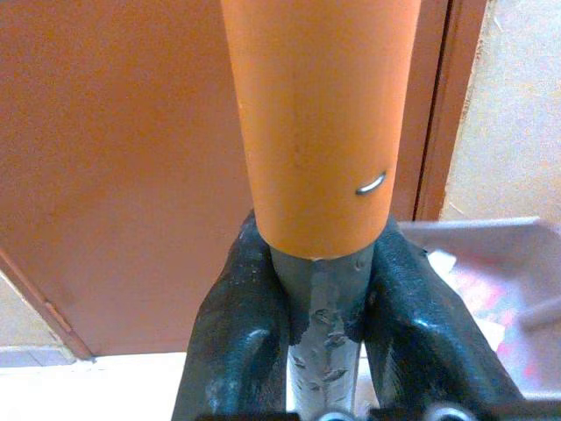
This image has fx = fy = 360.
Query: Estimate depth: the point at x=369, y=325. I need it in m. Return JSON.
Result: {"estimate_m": 0.075}
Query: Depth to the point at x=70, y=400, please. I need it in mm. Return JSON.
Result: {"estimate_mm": 853}
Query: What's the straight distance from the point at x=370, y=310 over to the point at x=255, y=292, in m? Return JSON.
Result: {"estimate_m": 0.025}
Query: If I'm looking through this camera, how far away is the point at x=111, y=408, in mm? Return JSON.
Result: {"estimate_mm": 830}
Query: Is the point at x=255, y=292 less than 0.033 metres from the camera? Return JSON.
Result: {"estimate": false}
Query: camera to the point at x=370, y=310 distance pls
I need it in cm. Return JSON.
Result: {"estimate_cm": 7.3}
